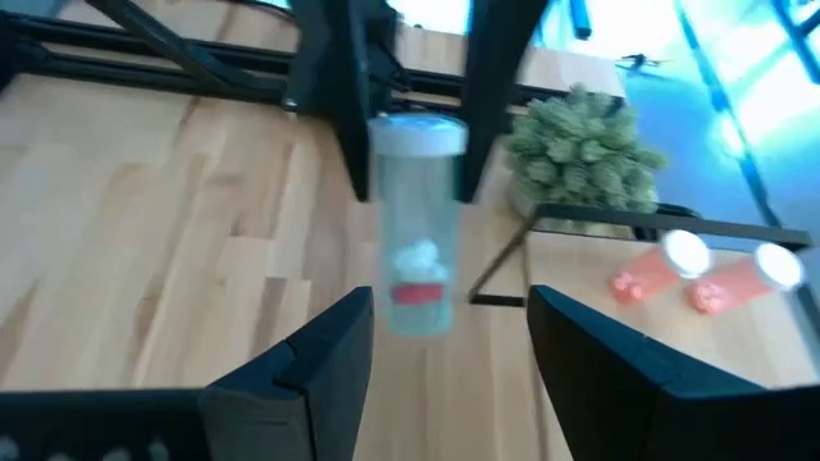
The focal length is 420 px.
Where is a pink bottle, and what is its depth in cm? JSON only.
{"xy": [679, 260], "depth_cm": 23.1}
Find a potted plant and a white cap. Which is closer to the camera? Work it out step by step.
Potted plant: pixel (582, 164), depth ~ 37.7 cm
White cap: pixel (408, 135), depth ~ 10.7 cm
Compare the depths: 10.7 < 37.7
Answer: white cap
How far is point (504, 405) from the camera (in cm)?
38.1
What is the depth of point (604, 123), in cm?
38.4
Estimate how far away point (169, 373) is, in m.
0.350
